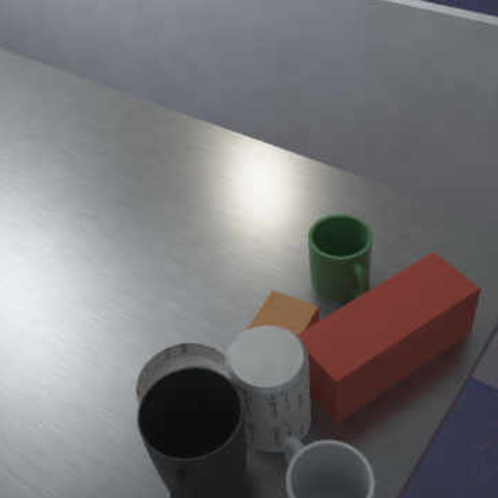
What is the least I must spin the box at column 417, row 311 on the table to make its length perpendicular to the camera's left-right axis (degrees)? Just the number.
61
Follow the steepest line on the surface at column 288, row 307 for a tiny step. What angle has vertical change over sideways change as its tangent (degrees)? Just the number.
0
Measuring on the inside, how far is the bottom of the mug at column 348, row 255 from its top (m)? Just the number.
0.069
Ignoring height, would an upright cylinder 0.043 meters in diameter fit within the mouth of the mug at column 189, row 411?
yes
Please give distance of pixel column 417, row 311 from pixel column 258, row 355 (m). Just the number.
0.173
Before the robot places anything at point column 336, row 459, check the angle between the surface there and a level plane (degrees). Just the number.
89
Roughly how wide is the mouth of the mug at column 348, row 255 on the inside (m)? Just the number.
0.062
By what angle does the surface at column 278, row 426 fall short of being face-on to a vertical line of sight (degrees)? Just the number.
90
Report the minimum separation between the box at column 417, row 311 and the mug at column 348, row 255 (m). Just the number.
0.019
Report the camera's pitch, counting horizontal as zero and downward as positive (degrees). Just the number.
45
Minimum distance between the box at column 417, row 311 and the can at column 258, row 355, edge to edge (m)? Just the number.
0.010
